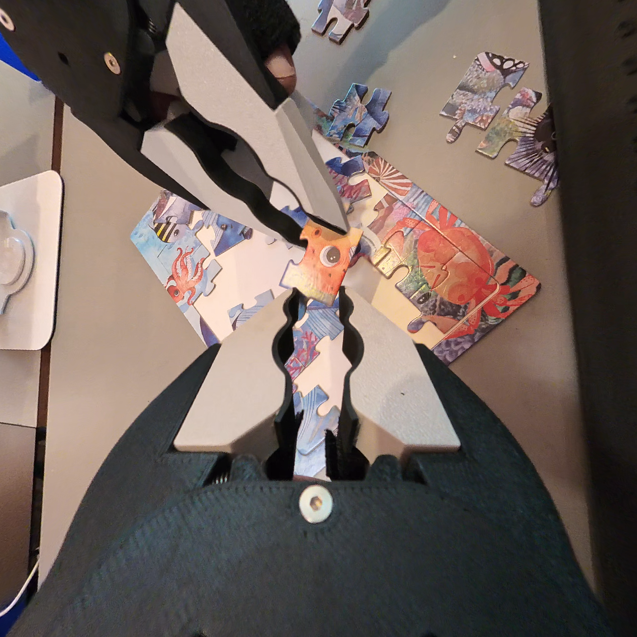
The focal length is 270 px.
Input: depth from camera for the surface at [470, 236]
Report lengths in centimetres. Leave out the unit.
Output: 18.1
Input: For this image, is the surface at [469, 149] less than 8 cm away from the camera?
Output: no
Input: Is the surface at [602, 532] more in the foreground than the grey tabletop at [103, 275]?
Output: yes
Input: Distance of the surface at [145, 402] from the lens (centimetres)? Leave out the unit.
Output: 26.6
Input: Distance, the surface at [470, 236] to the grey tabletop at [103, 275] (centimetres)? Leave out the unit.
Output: 36.3
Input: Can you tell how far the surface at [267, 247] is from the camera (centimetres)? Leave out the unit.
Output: 23.2
